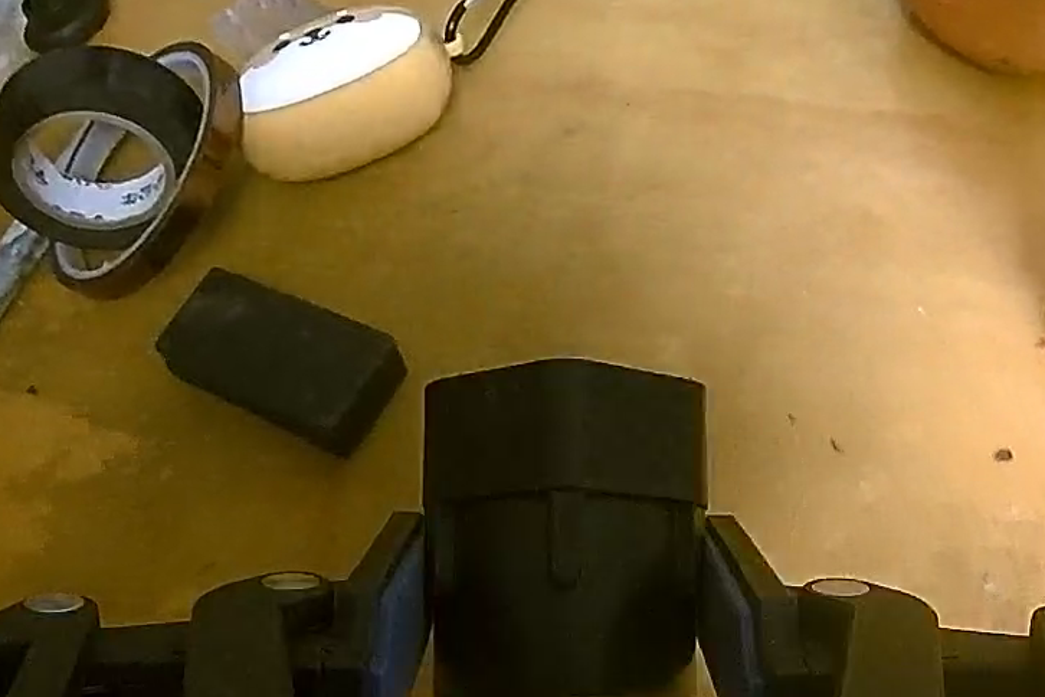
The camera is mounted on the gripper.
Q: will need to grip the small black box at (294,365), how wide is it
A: 3.4cm
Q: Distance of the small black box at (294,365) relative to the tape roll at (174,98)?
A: 9.0cm
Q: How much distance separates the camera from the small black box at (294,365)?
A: 28.2cm
